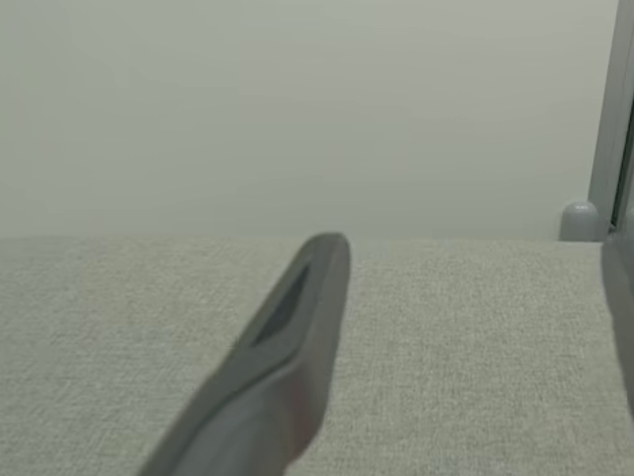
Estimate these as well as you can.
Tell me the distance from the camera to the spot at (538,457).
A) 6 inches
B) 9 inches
B) 9 inches
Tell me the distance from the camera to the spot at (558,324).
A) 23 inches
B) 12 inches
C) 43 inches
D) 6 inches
B) 12 inches
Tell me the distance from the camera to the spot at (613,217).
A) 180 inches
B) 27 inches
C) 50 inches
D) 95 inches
B) 27 inches
